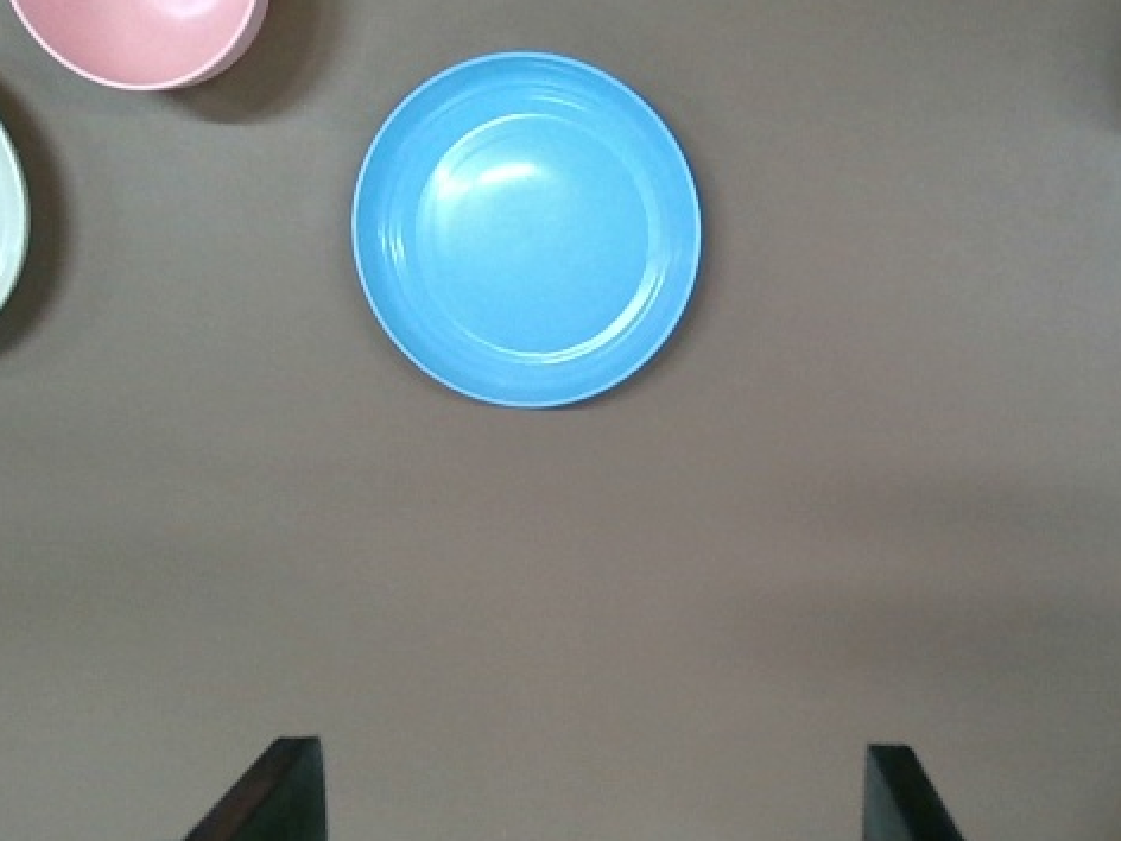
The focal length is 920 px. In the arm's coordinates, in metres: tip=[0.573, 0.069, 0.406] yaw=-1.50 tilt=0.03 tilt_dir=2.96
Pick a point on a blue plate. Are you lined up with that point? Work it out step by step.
Blue plate: pixel (528, 229)
Going straight down, the gripper lands at: (645, 431)
Error right in the picture ≈ -0.067 m
Error up in the picture ≈ 0.121 m
Picture right, in the arm's axes = (cos(yaw), sin(yaw)) = (cos(-1.50), sin(-1.50)) = (0.071, -0.997)
Picture up, in the arm's axes = (-sin(yaw), cos(yaw)) = (0.997, 0.071)
Move = error right × picture right + error up × picture up = -0.067 × (0.071, -0.997) + 0.121 × (0.997, 0.071) = (0.116, 0.075) m
New position = tip + move = (0.573, 0.069) + (0.116, 0.075) = (0.689, 0.144) m
Distance to move = √(0.116² + 0.075²) = 0.138 m
Lined up (within 0.02 m)? 0.138 ≥ 0.02, so no
